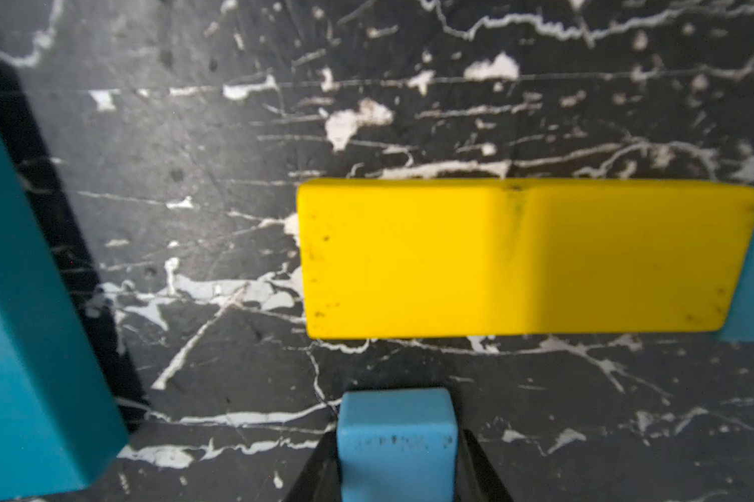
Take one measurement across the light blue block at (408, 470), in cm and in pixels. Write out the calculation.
True size: about 2.6 cm
Edges: (341, 473), (454, 468)
Size in the image = sqrt((454 - 341)^2 + (473 - 468)^2) = 113 px
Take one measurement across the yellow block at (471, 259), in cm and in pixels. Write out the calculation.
True size: about 9.0 cm
Edges: (302, 259), (743, 259)
Size in the image = 743 - 302 = 441 px
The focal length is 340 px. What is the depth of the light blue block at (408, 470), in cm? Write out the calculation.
Distance = focal length * true size / size in the image = 340 * 2.6 / 113 = 7.8 cm
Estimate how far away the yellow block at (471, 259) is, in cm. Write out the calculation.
Distance = focal length * true size / size in the image = 340 * 9.0 / 441 = 6.9 cm
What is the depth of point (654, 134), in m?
0.07
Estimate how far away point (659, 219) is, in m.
0.07
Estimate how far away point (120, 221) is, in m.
0.07
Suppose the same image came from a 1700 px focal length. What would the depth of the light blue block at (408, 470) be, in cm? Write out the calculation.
Distance = focal length * true size / size in the image = 1700 * 2.6 / 113 = 39.1 cm
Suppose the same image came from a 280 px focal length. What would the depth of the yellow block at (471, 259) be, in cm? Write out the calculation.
Distance = focal length * true size / size in the image = 280 * 9.0 / 441 = 5.7 cm
